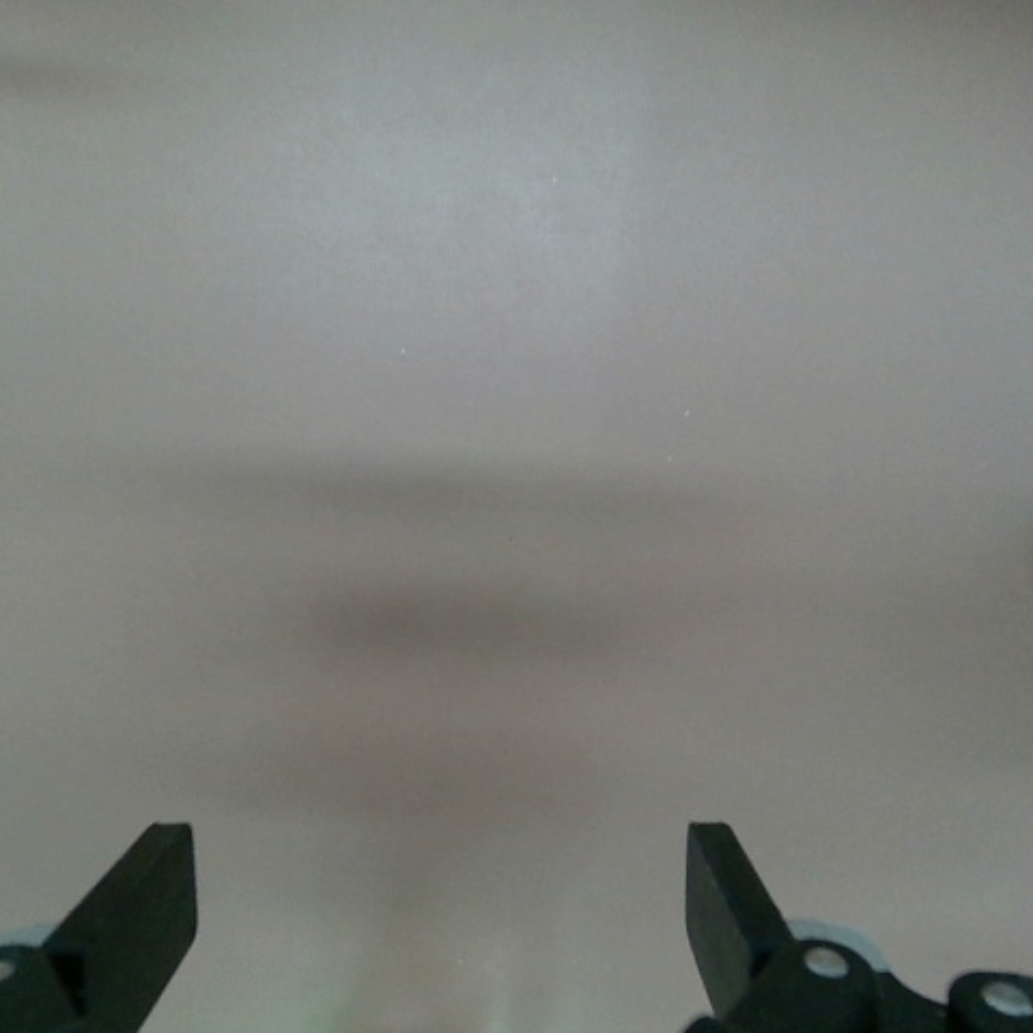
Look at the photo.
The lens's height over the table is 56.9 cm.
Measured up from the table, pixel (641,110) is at 0.0 cm.
